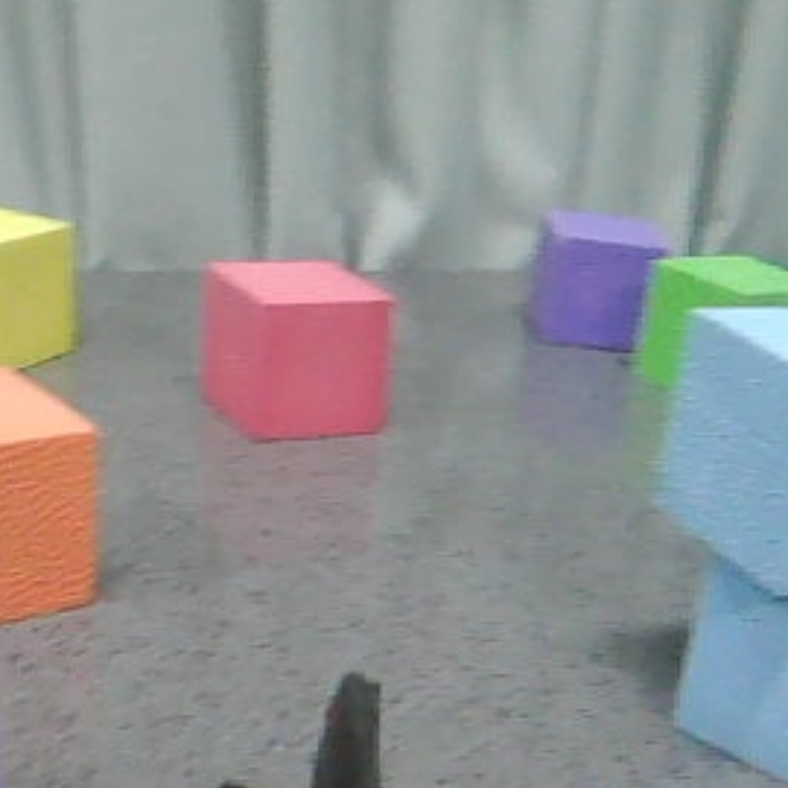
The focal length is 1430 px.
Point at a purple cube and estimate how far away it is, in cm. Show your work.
Position in the image: (593, 267)
Edge pixels: (591, 345), (607, 217)
Size in pixels = √((607 - 591)² + (345 - 217)²) = 129 px
True size ≈ 6.8 cm
Depth = focal length · true size / size in pixels = 1430 · 6.8 / 129 = 75.4 cm
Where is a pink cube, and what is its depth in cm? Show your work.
Position in the image: (296, 328)
Edge pixels: (202, 350), (389, 350)
Size in pixels = 389 - 202 = 187 px
True size ≈ 8.3 cm
Depth = focal length · true size / size in pixels = 1430 · 8.3 / 187 = 63.5 cm
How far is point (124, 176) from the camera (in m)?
0.80
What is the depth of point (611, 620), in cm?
48.1
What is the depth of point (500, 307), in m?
0.83
